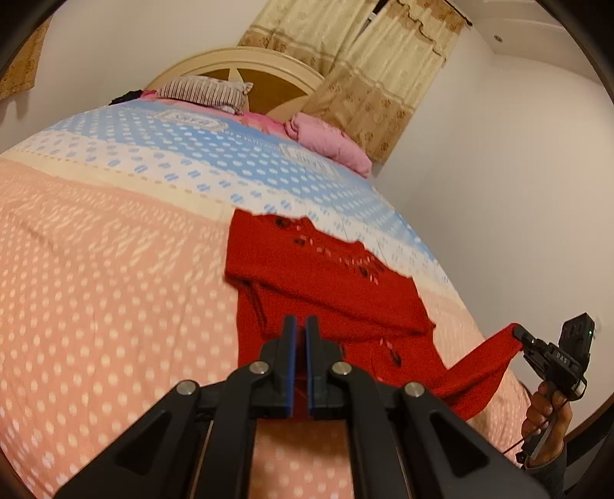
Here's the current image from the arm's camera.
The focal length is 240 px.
Measured from the camera, the striped pillow at column 207, row 94 is 111.8 cm away.
In camera coordinates, the pink quilt at column 330, row 140 has a depth of 126.9 cm.
Along the camera's viewing axis, the bed cover at column 115, row 288 is 19.7 cm out.
Of the small red knitted sweater at column 326, row 276 and the round headboard at column 269, row 73, the one nearer the lens is the small red knitted sweater.
